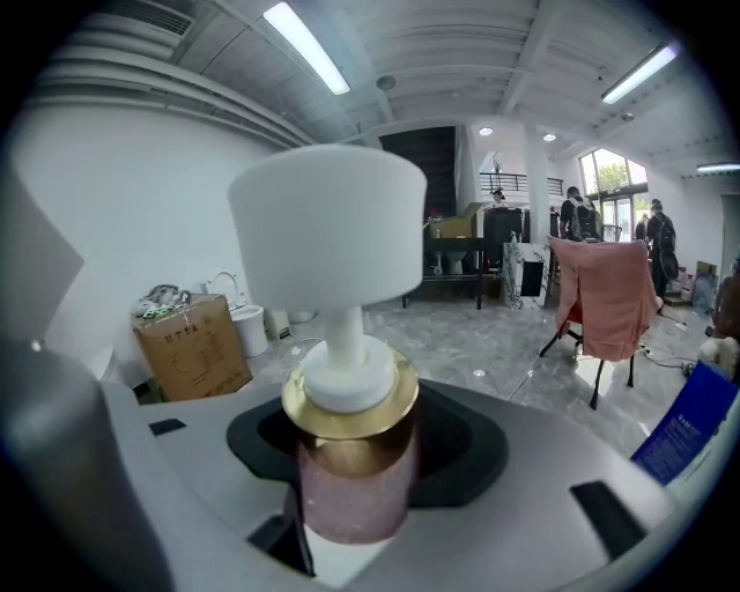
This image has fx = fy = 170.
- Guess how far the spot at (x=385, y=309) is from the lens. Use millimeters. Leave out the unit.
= 2231
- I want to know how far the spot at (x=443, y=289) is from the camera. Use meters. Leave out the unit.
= 2.439
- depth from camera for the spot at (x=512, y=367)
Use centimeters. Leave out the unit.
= 93.9
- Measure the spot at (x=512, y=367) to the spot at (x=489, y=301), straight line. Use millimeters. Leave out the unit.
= 1428
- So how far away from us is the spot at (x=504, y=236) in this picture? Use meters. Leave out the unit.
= 2.061
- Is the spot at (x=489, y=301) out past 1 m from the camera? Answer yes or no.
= yes
